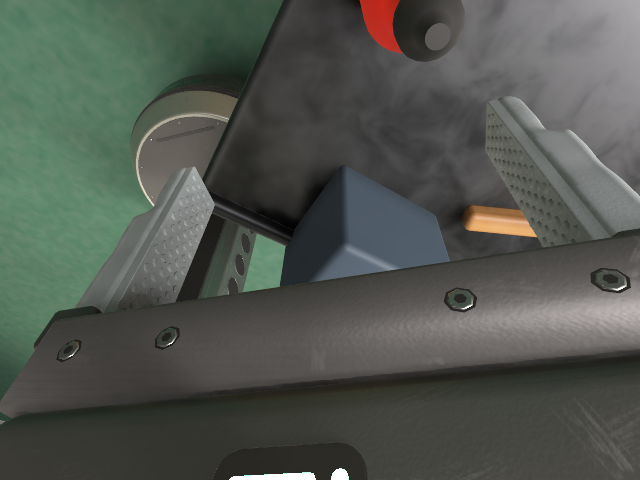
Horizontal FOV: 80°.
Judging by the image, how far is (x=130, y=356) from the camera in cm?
6.7

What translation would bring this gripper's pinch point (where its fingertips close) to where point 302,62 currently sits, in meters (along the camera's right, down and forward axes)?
(-0.025, -0.159, 0.262)

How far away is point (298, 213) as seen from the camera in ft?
1.795

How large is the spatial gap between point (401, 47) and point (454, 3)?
3.1cm

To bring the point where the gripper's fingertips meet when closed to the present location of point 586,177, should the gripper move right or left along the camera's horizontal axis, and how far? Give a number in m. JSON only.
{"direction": "right", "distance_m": 0.057}

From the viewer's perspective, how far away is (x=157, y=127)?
3.638 feet

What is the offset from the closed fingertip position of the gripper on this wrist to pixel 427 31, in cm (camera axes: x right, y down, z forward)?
(4.5, -6.8, 3.4)

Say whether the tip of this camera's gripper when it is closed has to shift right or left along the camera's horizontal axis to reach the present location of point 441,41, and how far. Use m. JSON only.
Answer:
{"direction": "right", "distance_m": 0.053}

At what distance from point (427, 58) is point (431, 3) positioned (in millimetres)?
27

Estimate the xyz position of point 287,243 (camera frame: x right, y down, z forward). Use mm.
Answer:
(-47, 5, 553)

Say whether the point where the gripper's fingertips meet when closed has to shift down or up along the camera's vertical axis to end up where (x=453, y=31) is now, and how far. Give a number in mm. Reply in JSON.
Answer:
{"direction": "up", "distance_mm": 74}

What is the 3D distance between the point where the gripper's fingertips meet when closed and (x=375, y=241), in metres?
0.262

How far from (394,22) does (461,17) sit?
3.4 cm

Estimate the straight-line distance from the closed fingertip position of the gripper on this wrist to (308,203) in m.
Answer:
0.387

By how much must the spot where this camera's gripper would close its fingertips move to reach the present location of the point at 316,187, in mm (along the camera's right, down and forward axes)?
(-11, -39, 367)

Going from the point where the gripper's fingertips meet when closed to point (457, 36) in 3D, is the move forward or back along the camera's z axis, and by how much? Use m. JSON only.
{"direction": "forward", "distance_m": 0.052}

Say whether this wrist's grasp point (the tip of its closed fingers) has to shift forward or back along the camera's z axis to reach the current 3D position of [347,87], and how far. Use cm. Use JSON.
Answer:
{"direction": "forward", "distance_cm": 27.8}

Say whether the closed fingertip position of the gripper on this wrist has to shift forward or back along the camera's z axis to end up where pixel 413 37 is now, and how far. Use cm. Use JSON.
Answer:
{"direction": "forward", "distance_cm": 4.6}

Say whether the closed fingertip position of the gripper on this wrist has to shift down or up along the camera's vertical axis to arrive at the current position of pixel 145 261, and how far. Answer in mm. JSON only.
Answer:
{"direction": "down", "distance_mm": 38}

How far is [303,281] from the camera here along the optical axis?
0.428 m
